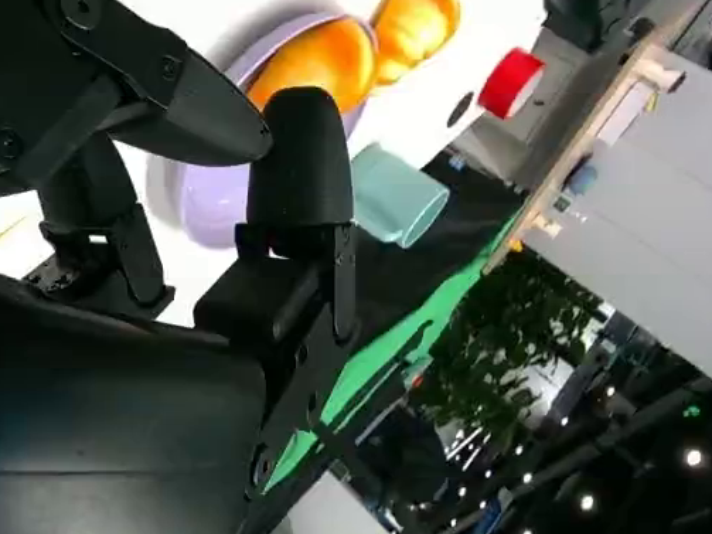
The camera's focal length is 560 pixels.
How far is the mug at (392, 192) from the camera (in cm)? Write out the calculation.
True size ~ 8.0 cm
Endpoints: (369, 231), (408, 166)
Size in pixels = sqrt((408 - 369)**2 + (231 - 166)**2) = 76 px
Distance = focal length * true size / size in pixels = 560 * 8.0 / 76 = 58.9 cm
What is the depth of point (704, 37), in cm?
180.2
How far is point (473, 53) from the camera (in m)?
0.649
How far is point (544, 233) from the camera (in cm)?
249.0
